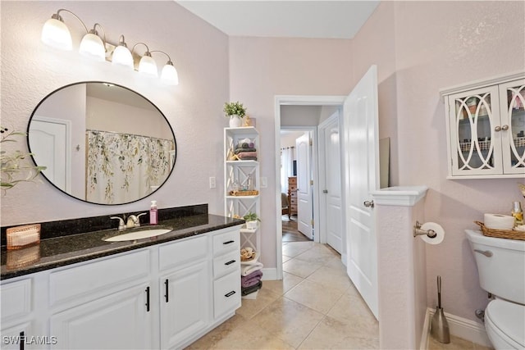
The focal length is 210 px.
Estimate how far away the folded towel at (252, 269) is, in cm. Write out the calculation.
Edges: (240, 268), (263, 268)
True span ≈ 22.3 cm
Span in the image = 263 − 240 = 23 px
Distance from the camera = focal length × true span ÷ span in the image = 210 × 22.3 ÷ 23 = 203.6 cm
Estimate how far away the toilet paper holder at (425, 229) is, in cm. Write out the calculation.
Edges: (413, 230), (440, 230)
True span ≈ 15.4 cm
Span in the image = 440 − 413 = 27 px
Distance from the camera = focal length × true span ÷ span in the image = 210 × 15.4 ÷ 27 = 119.8 cm
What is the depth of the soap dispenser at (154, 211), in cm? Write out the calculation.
Edges: (153, 200), (153, 224)
True span ≈ 19.6 cm
Span in the image = 224 − 200 = 24 px
Distance from the camera = focal length × true span ÷ span in the image = 210 × 19.6 ÷ 24 = 171.5 cm
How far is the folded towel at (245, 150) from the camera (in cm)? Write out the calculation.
Edges: (235, 150), (256, 150)
True span ≈ 21.3 cm
Span in the image = 256 − 235 = 21 px
Distance from the camera = focal length × true span ÷ span in the image = 210 × 21.3 ÷ 21 = 213.0 cm
